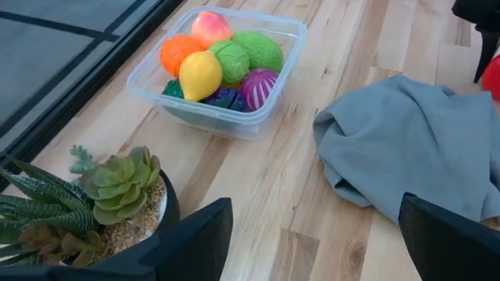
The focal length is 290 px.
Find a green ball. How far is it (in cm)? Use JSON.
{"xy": [268, 59], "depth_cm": 35.8}
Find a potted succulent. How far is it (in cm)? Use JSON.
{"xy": [80, 220], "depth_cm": 20.9}
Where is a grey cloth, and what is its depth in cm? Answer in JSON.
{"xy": [412, 138], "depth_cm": 28.7}
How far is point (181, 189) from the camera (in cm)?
31.7
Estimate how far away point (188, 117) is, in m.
0.325
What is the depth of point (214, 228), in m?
0.087
